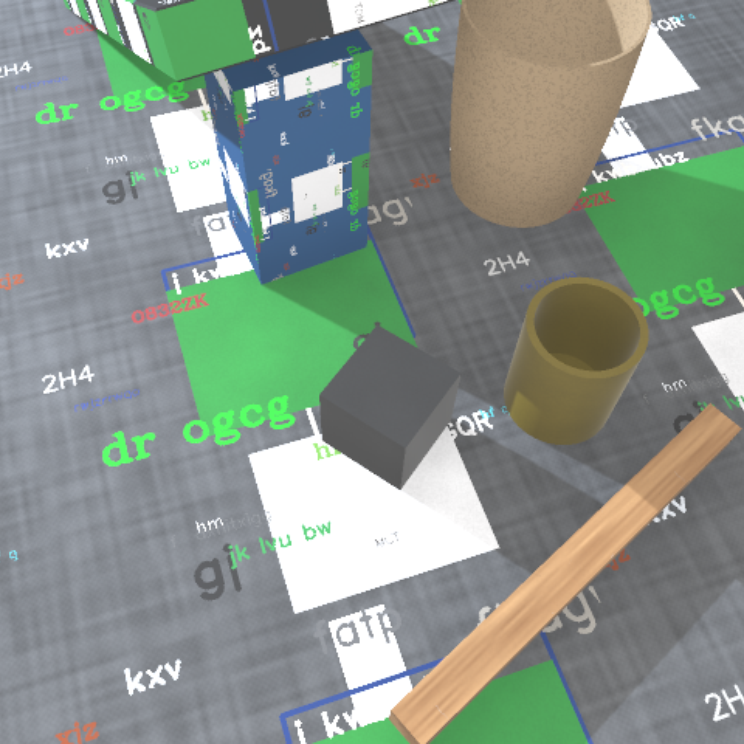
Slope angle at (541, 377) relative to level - 90°
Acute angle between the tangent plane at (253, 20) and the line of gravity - 31°
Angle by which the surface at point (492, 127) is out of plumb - 2°
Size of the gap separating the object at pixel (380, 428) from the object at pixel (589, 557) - 5 cm
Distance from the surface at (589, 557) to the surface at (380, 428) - 7 cm
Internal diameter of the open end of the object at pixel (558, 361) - 3 cm
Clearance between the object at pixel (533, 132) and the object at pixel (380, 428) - 8 cm
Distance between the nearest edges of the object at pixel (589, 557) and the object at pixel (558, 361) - 2 cm
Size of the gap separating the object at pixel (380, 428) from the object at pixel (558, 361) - 2 cm
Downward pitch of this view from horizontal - 59°
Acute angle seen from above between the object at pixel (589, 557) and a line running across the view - 42°
